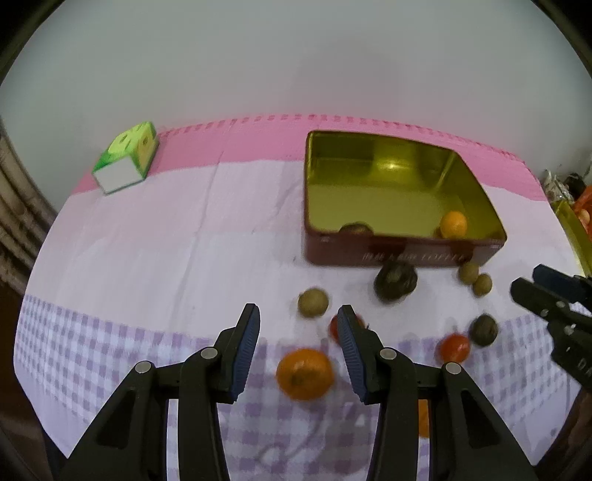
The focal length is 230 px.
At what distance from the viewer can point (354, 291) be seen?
206 millimetres

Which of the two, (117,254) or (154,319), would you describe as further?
(117,254)

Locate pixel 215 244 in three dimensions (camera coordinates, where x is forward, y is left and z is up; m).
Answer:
(0.237, 0.088, 0.007)

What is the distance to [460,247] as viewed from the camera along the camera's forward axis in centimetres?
18.4

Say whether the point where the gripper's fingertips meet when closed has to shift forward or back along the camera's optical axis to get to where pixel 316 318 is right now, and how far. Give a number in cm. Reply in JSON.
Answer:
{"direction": "forward", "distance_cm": 6.3}

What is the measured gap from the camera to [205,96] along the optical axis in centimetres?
35.0

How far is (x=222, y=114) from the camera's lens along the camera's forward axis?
1.267 ft

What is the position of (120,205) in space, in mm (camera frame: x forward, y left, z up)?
(284, 287, 74)

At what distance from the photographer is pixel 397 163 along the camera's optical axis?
1.013ft

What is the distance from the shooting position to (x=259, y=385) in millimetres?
161

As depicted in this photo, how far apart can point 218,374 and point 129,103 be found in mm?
566

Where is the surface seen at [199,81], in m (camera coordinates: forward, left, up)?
(0.320, 0.188, 0.326)

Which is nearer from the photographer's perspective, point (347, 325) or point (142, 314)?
point (347, 325)

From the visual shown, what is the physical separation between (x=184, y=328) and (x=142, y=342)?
53 mm

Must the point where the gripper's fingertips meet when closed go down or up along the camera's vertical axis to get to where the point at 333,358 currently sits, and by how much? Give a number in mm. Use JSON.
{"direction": "down", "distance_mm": 55}

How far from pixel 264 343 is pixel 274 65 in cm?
43.0

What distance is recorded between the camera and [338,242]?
18.8 cm

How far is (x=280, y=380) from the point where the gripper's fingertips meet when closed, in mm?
60

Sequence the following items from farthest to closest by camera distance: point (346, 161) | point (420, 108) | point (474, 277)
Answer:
point (420, 108) > point (346, 161) > point (474, 277)

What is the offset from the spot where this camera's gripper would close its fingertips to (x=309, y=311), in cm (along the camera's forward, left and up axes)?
(5.1, -1.0, -1.5)

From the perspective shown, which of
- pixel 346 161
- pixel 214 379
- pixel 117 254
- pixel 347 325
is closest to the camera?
pixel 214 379

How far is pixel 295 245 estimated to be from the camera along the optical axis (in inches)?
9.22

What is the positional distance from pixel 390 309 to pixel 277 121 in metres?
0.37

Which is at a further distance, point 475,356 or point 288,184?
point 288,184

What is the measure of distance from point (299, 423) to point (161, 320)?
15.9 centimetres

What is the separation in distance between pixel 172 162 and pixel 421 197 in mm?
399

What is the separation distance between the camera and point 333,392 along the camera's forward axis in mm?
158
